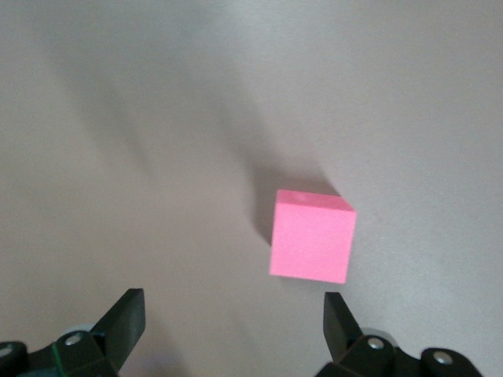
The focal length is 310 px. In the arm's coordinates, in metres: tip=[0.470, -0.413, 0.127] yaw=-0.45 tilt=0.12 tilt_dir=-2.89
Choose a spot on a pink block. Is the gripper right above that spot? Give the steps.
Pink block: at (313, 231)
Going straight down, the gripper lands at: (256, 232)
Offset right in the image ≈ 0.049 m
Offset up in the image ≈ 0.019 m
Image right, in the arm's axes = (cos(yaw), sin(yaw)) = (cos(-0.45), sin(-0.45)) = (0.900, -0.435)
Image up, in the arm's axes = (-sin(yaw), cos(yaw)) = (0.435, 0.900)
Move = offset right × image right + offset up × image up = 0.049 × (0.900, -0.435) + 0.019 × (0.435, 0.900) = (0.052, -0.004) m
Target = tip + move = (0.470, -0.413) + (0.052, -0.004) = (0.522, -0.417) m
Distance to move = √(0.052² + (-0.004)²) = 0.052 m
Lined up (within 0.02 m)? 0.052 ≥ 0.02, so no
